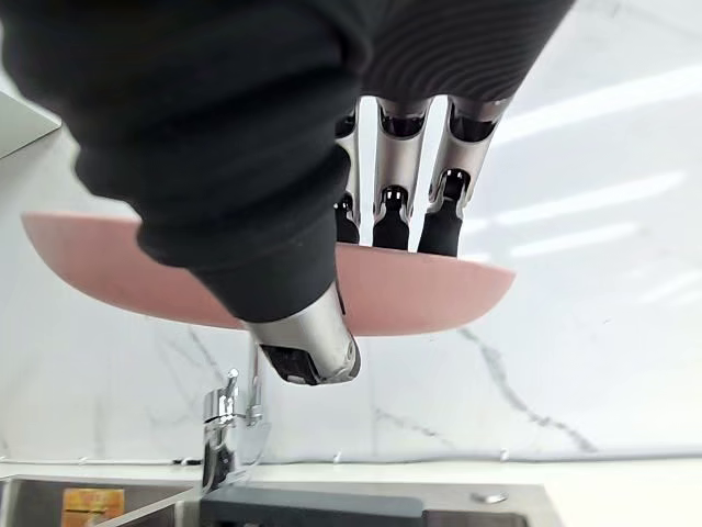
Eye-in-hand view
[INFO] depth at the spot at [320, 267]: 6.8cm
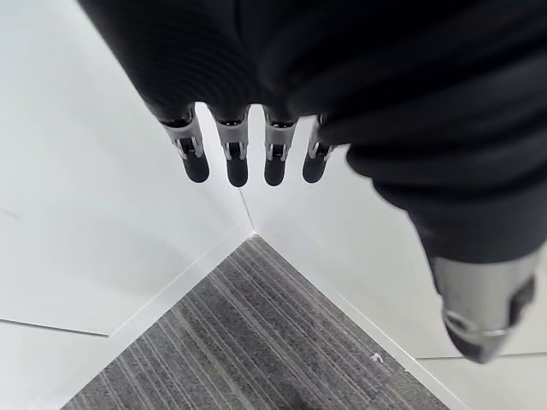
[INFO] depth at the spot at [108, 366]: 58.8cm
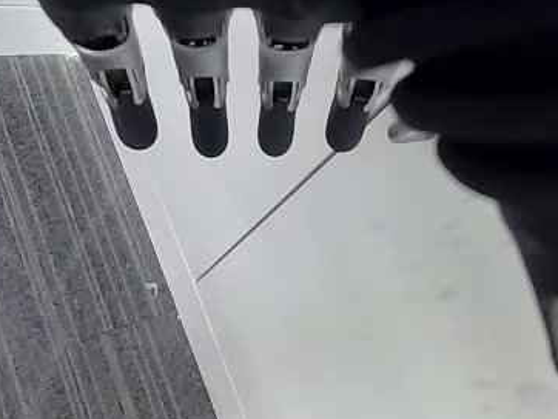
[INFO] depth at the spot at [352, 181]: 31.4cm
